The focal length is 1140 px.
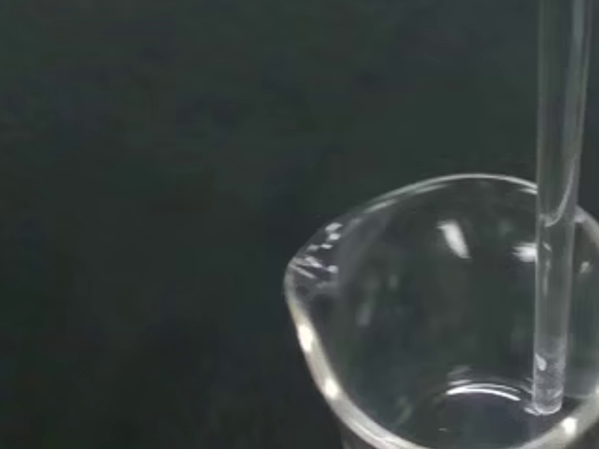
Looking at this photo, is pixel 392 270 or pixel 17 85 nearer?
pixel 392 270

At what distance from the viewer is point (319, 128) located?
1.280ft

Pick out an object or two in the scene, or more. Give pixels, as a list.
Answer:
- small clear glass beaker (463, 369)
- thin glass rod (560, 128)

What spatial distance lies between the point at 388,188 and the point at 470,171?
28 millimetres

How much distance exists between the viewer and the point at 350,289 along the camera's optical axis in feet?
0.834

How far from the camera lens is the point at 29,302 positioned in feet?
1.213

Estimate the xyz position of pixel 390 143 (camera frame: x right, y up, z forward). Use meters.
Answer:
(0.030, 0.027, 0.382)

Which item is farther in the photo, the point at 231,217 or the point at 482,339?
the point at 231,217

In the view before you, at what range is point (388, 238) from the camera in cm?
25.5

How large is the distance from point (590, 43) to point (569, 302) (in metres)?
0.165

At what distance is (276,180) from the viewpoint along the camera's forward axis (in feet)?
1.250

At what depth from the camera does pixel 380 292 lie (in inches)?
10.28

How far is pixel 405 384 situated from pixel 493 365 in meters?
0.025

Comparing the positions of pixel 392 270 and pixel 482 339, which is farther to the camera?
pixel 482 339

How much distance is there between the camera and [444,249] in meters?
0.261

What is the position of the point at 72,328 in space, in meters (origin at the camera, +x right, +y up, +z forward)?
(-0.069, -0.032, 0.361)

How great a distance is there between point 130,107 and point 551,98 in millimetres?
147

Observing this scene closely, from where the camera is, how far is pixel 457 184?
0.821ft
